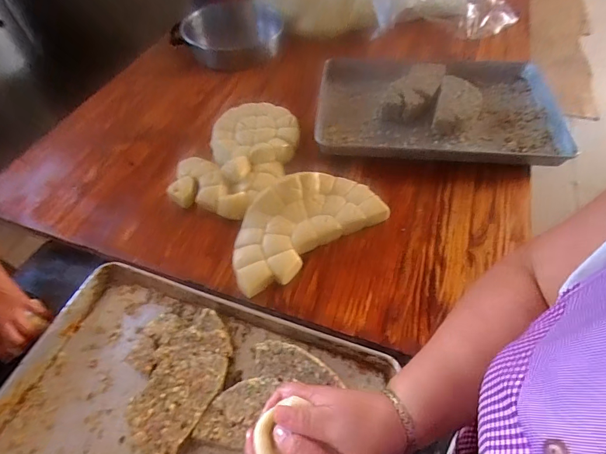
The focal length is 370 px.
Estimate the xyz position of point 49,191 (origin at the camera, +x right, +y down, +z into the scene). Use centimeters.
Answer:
(-59.8, -8.5, 87.0)

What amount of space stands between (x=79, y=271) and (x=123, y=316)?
0.195m

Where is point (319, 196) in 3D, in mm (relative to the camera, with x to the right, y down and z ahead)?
(35, -64, 771)

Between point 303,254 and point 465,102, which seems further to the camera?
point 465,102

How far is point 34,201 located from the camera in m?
0.849

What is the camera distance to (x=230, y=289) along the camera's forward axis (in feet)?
2.329

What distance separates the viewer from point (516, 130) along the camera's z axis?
95.6cm

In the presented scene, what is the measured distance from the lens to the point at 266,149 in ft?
2.835

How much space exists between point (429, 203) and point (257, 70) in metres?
0.753

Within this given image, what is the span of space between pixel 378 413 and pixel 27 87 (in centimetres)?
241.5

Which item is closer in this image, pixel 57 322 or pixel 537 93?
pixel 57 322

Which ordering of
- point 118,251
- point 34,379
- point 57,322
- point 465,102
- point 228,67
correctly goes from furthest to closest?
point 228,67
point 465,102
point 118,251
point 57,322
point 34,379

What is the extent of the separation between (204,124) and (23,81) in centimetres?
155.1

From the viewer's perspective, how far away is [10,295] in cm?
64.6

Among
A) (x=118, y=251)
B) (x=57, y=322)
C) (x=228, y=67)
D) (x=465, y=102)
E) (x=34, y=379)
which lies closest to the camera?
(x=34, y=379)

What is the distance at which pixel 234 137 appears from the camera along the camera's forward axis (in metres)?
0.916

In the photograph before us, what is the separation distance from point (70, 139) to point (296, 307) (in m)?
0.786

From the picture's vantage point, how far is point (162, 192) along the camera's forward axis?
854 mm

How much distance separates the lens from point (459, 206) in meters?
0.812

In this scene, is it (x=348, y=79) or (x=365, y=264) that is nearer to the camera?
(x=365, y=264)

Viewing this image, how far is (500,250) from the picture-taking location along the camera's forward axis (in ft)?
2.428

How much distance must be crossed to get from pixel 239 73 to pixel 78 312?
0.846 meters

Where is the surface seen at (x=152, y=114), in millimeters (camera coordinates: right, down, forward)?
(-440, -327, 1072)
